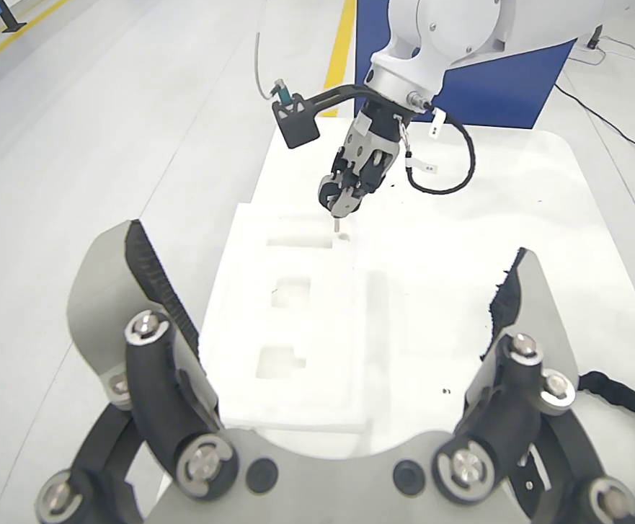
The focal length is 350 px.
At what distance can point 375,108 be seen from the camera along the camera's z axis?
1.134 feet

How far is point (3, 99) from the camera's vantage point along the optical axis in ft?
6.36

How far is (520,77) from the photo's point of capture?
0.61 metres

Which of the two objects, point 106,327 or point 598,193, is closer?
point 106,327

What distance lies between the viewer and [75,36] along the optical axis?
231.6cm

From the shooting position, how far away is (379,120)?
349mm

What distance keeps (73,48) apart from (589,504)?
10.240ft

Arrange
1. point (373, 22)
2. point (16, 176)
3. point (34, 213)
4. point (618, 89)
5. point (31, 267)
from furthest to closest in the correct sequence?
point (618, 89)
point (16, 176)
point (34, 213)
point (31, 267)
point (373, 22)

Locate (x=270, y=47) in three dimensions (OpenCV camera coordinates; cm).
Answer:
(-30.1, -135.7, 208.0)

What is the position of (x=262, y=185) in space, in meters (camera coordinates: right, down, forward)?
(-0.098, -0.137, 0.616)

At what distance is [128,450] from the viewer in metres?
0.09

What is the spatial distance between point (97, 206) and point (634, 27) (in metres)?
3.62

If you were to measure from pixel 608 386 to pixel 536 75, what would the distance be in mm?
559

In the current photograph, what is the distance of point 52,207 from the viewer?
144.7 centimetres

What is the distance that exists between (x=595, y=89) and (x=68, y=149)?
2794 mm

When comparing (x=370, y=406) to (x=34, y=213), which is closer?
(x=370, y=406)

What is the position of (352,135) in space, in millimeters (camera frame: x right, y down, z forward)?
(41, -147, 389)

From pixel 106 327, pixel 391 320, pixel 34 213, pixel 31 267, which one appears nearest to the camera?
pixel 106 327

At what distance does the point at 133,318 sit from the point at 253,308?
370 mm

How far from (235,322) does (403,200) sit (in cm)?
33.5

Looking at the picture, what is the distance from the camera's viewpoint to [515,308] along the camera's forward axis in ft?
0.32

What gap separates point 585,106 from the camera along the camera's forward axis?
163.9 cm

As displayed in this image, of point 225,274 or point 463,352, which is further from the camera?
point 225,274
